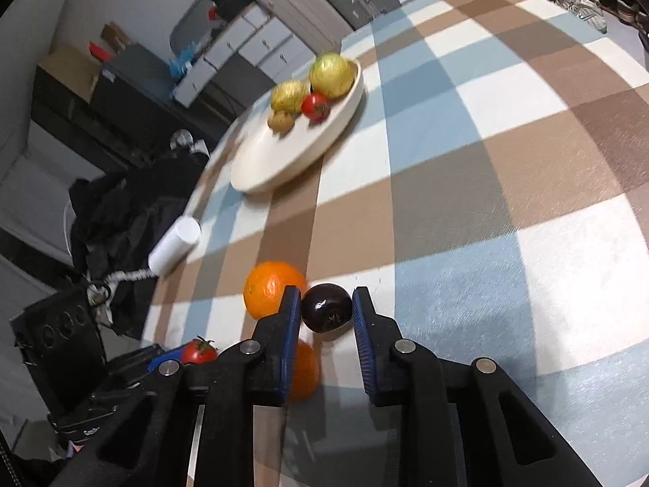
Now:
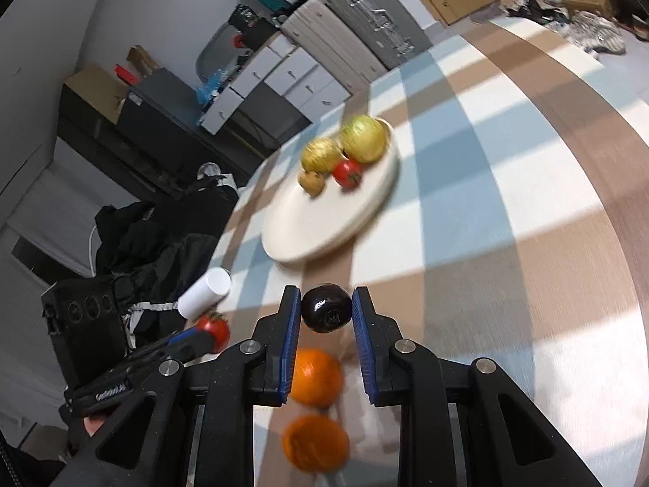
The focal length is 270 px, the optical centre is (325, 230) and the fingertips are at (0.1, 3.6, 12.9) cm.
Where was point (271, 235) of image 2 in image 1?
[239, 168]
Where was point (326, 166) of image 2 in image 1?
[295, 106]
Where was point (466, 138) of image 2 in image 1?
[432, 68]
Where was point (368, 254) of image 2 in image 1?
[335, 173]
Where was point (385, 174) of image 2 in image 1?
[352, 102]
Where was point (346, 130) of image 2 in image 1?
[313, 66]
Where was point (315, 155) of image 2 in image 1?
[284, 95]
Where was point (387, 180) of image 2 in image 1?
[354, 107]
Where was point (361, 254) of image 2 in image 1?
[329, 174]
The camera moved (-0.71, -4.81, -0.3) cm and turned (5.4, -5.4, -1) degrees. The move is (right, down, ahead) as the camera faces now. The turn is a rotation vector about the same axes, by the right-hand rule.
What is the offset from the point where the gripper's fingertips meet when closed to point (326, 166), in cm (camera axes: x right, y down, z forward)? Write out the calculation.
In image 1: (295, 106)
Lens distortion: too large to triangulate
Depth ≈ 33.8 cm
Right of the camera = (x - centre x) · depth / focal length = (326 - 325) · 33.8 / 270 = 0.1 cm
Down from the camera = (y - centre y) · depth / focal length = (166 - 230) · 33.8 / 270 = -8.0 cm
From the fingertips = (right, down, depth) - fingertips = (0.1, -8.0, 33.8) - (0.1, 3.6, 12.9) = (0.0, -11.6, 20.9) cm
If I closed now, would that point be between the fingertips? no
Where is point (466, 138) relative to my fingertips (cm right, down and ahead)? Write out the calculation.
In image 1: (432, 68)
Lens distortion: too large to triangulate
Depth ≈ 21.6 cm
Right of the camera ≈ 13.2 cm
Down from the camera ≈ -8.5 cm
From the fingertips = (right, down, depth) - fingertips = (13.2, -8.5, 21.6) - (0.1, 3.6, 12.9) = (13.1, -12.1, 8.7) cm
If I closed now, would that point be between the fingertips? no
